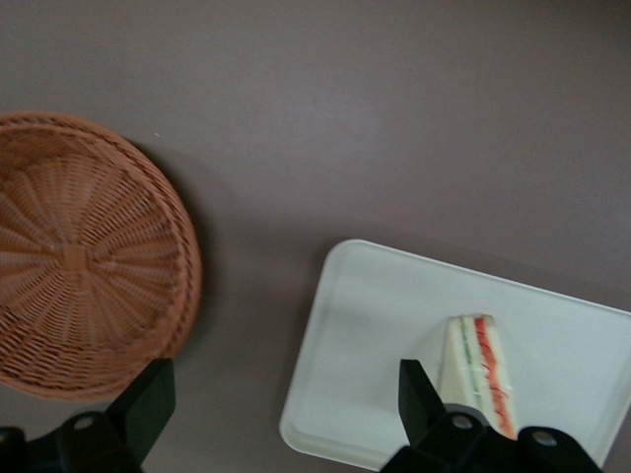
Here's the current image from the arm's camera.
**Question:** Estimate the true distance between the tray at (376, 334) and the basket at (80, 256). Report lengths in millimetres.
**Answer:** 337 mm

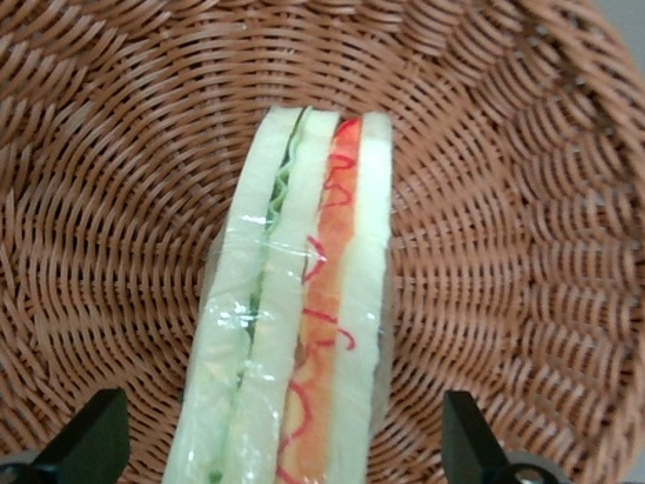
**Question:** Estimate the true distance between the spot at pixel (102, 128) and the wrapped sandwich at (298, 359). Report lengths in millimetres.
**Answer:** 134 mm

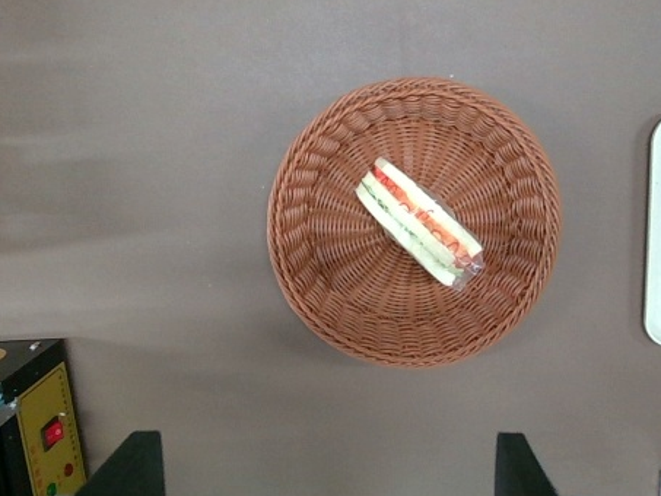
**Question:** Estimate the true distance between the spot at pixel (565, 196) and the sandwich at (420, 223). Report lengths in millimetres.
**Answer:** 192 mm

